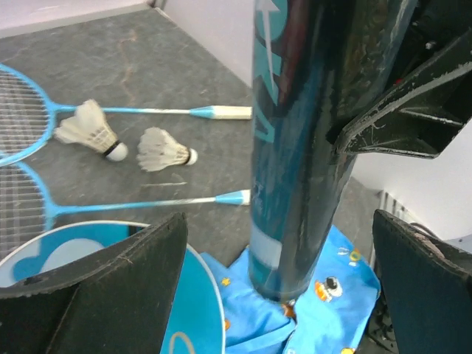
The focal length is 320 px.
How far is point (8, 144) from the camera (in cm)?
37.0
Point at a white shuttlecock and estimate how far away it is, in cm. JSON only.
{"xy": [164, 153], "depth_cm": 44.3}
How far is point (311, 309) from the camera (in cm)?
46.4
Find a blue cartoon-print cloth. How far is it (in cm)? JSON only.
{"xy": [333, 307], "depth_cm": 50.3}
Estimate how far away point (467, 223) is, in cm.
81.1
